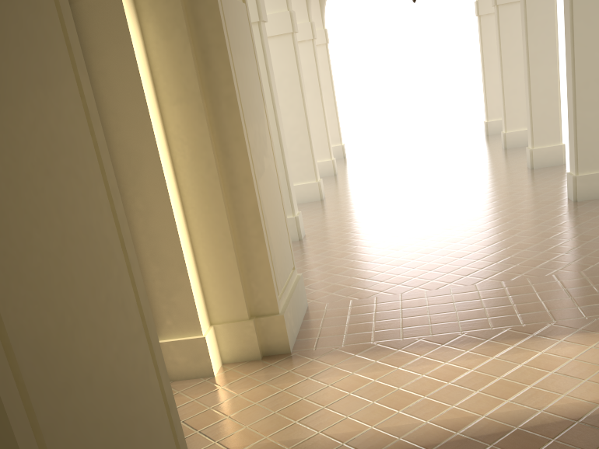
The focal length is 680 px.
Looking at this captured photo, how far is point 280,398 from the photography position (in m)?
5.90

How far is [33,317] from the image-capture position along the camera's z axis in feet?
8.45

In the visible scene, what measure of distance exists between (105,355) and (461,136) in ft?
71.1

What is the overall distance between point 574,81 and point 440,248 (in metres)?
3.60

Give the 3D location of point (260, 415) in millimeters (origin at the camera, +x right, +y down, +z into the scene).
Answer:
(-338, 1615, 5643)

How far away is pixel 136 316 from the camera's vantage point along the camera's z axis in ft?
11.4

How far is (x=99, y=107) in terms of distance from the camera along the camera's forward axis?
6.27 meters

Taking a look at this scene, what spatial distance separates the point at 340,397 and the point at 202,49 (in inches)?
131

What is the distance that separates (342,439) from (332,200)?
10.7 metres

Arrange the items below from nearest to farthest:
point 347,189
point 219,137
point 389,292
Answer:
point 219,137 → point 389,292 → point 347,189

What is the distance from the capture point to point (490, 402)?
515 centimetres

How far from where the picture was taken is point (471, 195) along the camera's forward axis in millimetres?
13349

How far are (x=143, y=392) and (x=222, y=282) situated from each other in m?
3.41

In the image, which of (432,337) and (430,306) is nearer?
(432,337)

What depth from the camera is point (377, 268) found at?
947cm

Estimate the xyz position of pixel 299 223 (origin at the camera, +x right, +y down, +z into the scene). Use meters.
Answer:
(0.00, -0.01, 12.05)

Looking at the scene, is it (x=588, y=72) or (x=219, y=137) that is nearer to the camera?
(x=219, y=137)

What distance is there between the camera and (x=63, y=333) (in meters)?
2.76

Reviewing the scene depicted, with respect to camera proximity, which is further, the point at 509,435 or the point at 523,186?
the point at 523,186

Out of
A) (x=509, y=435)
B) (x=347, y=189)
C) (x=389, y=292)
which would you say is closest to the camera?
(x=509, y=435)

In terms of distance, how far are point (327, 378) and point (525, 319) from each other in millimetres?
2136

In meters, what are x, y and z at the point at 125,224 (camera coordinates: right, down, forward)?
(-0.89, 0.00, 3.56)

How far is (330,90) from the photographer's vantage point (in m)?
22.8
